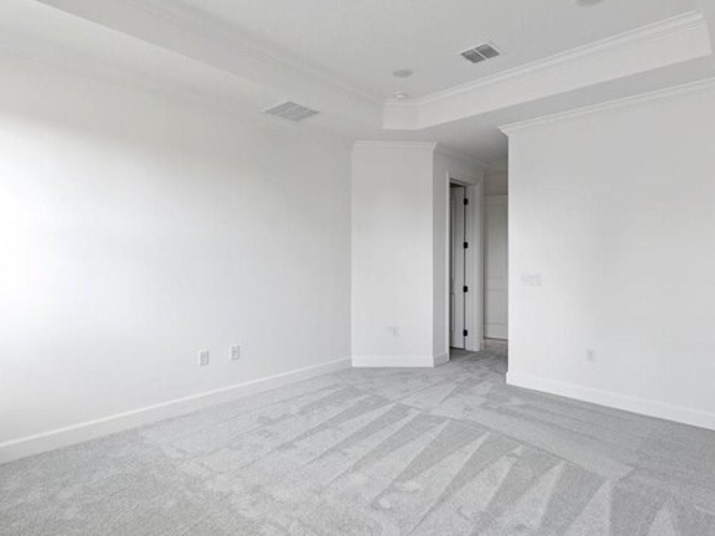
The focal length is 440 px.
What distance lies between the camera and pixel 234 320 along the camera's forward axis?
410cm

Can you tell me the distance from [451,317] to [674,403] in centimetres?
299

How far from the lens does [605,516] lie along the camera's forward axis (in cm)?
223

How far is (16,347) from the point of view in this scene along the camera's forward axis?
9.44 feet

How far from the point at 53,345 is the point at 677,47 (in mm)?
4860

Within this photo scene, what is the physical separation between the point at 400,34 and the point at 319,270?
101 inches

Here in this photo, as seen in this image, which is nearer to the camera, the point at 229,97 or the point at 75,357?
the point at 75,357

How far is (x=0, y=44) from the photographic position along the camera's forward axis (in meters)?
2.77

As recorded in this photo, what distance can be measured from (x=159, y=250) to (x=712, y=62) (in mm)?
4370

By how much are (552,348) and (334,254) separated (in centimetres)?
252

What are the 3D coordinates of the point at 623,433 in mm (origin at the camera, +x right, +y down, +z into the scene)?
(2008, 1253, 3319)

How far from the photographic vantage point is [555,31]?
3.16 metres

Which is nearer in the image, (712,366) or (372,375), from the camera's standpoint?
(712,366)

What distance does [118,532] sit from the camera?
2105 mm

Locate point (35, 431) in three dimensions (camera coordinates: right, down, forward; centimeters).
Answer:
(-218, 110, 295)

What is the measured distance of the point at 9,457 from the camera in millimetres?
2829

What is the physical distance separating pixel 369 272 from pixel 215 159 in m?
2.24

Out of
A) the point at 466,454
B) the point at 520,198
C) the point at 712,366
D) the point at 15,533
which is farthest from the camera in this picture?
the point at 520,198

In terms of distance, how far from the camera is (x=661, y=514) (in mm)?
2258

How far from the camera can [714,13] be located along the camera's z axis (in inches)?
99.2

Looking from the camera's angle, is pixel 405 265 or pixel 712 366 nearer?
pixel 712 366

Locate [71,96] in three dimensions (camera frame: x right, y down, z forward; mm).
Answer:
(-2050, -1231, 3095)

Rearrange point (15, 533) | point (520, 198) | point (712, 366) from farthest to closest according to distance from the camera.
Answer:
1. point (520, 198)
2. point (712, 366)
3. point (15, 533)
